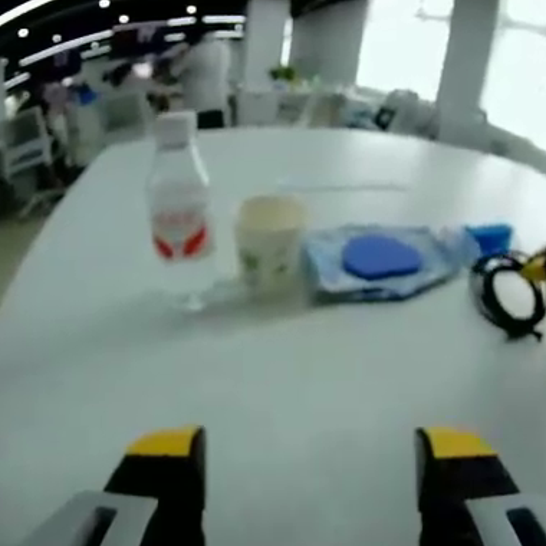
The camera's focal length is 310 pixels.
### Figure out the length of the paper cup.
9.7 cm

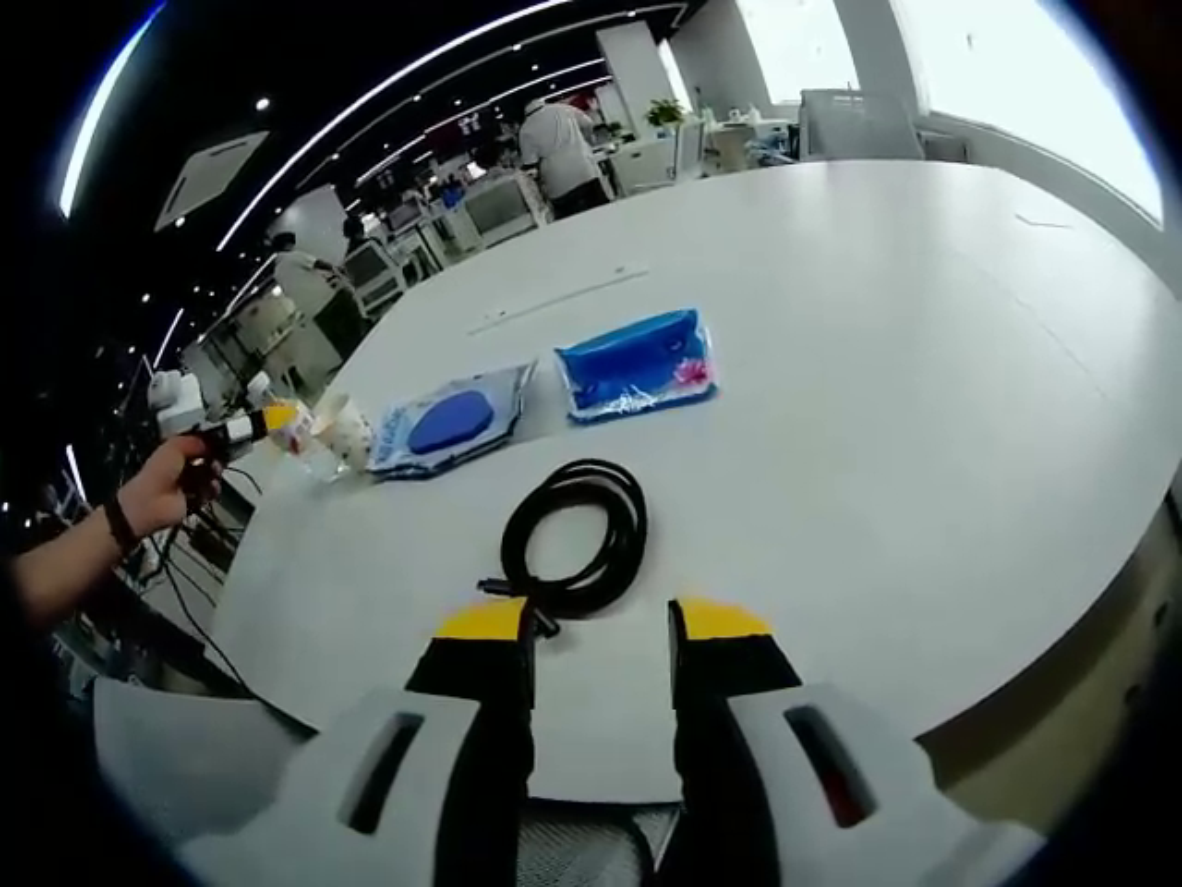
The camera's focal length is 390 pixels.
### Figure out the length of the blue packet.
13.2 cm

